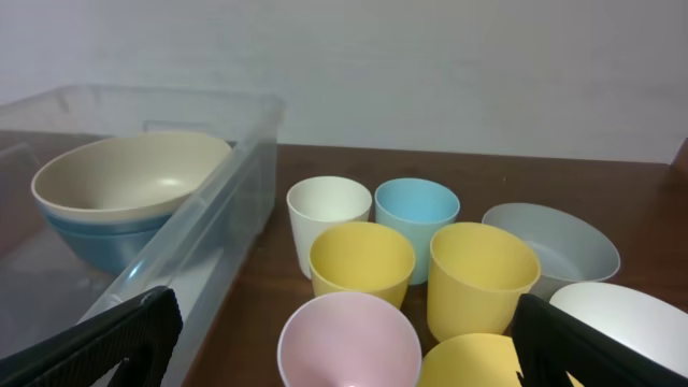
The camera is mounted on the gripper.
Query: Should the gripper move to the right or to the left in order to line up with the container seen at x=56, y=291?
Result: left
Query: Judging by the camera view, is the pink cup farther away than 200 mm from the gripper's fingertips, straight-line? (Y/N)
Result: N
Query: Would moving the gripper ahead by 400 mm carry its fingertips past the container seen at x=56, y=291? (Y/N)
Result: Y
